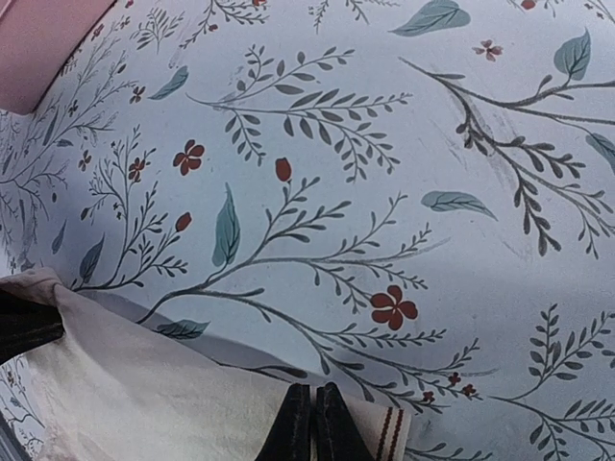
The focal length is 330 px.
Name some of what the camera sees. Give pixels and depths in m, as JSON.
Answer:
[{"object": "red-striped label", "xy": [389, 432], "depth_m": 0.088}]

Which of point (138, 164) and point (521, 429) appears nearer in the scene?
point (521, 429)

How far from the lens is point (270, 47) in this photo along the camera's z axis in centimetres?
13.2

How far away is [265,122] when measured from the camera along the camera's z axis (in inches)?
4.94

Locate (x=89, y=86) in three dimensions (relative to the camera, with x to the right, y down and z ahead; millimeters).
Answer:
(-159, -102, 185)

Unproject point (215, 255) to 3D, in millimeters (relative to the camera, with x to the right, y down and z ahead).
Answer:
(-36, 11, 124)

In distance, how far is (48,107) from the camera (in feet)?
0.692

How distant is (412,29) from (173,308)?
15.2cm

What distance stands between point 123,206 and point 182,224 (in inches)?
1.73

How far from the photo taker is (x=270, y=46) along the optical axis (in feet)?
0.434

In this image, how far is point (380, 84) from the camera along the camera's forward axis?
11.2 cm

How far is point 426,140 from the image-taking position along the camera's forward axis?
0.103 metres

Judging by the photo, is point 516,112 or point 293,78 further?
point 293,78

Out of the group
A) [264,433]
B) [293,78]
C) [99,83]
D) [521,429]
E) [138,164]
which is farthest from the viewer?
[99,83]

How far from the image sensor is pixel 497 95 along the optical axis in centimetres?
9.7

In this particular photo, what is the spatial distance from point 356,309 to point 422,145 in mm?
59

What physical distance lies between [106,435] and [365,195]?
17.5 cm

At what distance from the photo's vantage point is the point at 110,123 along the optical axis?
0.165 metres
